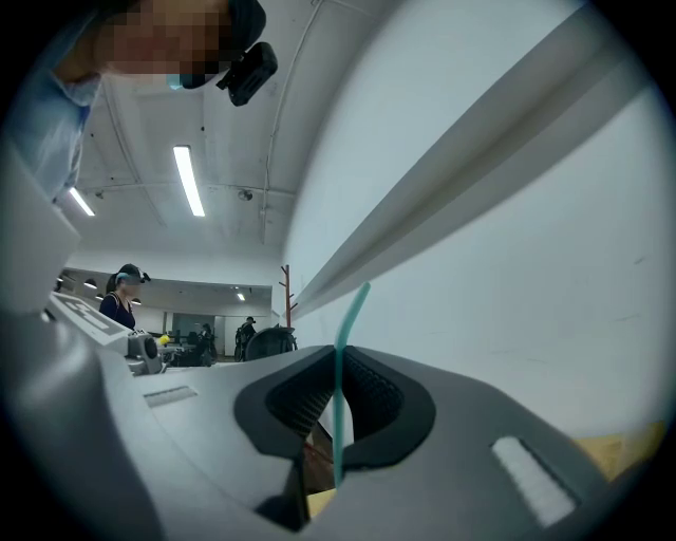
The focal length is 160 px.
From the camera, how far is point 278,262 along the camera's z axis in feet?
10.91

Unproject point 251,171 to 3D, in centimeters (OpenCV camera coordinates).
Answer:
(-127.9, -139.3, 195.2)

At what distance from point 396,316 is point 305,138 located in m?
2.03

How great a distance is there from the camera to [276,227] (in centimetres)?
287.8

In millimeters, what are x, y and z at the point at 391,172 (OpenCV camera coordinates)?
(153, -280, 420)

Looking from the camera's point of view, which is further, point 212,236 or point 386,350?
point 212,236

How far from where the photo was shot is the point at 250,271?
3.04m

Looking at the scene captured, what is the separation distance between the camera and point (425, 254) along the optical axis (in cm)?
48.3

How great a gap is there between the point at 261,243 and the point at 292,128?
8.186 feet

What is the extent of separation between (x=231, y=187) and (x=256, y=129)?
87.8 cm

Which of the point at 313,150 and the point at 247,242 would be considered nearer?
the point at 313,150

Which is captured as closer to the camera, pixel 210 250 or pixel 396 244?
pixel 396 244

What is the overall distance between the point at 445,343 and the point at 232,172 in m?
2.89

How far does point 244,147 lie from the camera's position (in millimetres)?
1604

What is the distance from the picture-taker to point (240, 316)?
17.463ft

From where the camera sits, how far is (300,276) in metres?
1.41

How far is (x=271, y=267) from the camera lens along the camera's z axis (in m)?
3.23
